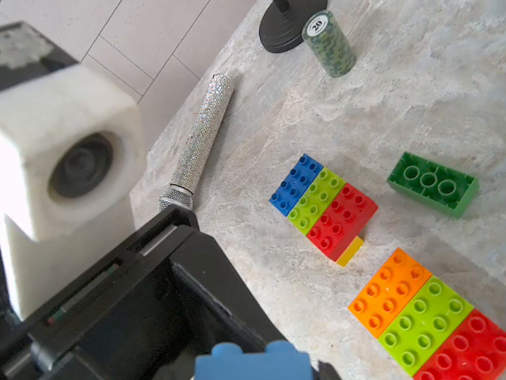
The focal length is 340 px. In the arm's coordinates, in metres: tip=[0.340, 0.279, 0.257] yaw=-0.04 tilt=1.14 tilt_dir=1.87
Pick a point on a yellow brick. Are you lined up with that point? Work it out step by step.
Yellow brick: at (349, 252)
Spot straight below the gripper: (242, 379)
Gap right in the picture ≈ -0.038 m, after correcting for the viewing angle (in raw pixels, the point is right of the landing spot)
Gap up in the picture ≈ 0.122 m
Picture right, in the arm's axes = (cos(yaw), sin(yaw)) = (cos(-0.04), sin(-0.04)) = (0.999, -0.040)
Picture up, in the arm's axes = (-sin(yaw), cos(yaw)) = (0.040, 0.999)
Move = gap right × picture right + gap up × picture up = -0.038 × (0.999, -0.040) + 0.122 × (0.040, 0.999) = (-0.033, 0.123) m
Target = tip + move = (0.340, 0.279) + (-0.033, 0.123) = (0.307, 0.402) m
Distance to move = √((-0.033)² + 0.123²) = 0.127 m
Lined up (within 0.02 m)? 0.127 ≥ 0.02, so no
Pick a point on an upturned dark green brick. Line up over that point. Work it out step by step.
Upturned dark green brick: at (432, 184)
Spot straight below the gripper: (242, 379)
Gap right in the picture ≈ 0.050 m
Gap up in the picture ≈ 0.158 m
Picture right, in the arm's axes = (cos(yaw), sin(yaw)) = (cos(-0.04), sin(-0.04)) = (0.999, -0.040)
Picture up, in the arm's axes = (-sin(yaw), cos(yaw)) = (0.040, 0.999)
Move = gap right × picture right + gap up × picture up = 0.050 × (0.999, -0.040) + 0.158 × (0.040, 0.999) = (0.056, 0.156) m
Target = tip + move = (0.340, 0.279) + (0.056, 0.156) = (0.396, 0.435) m
Distance to move = √(0.056² + 0.156²) = 0.166 m
Already lined up (within 0.02 m)? 0.166 ≥ 0.02, so no
